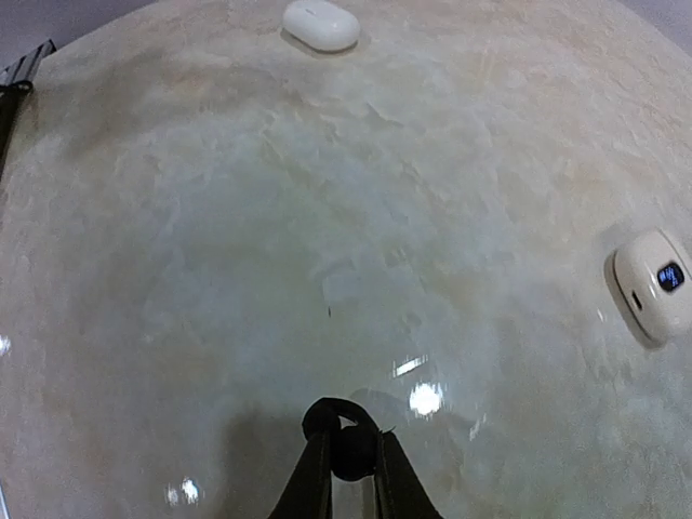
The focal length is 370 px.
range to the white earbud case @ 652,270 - 122 mm
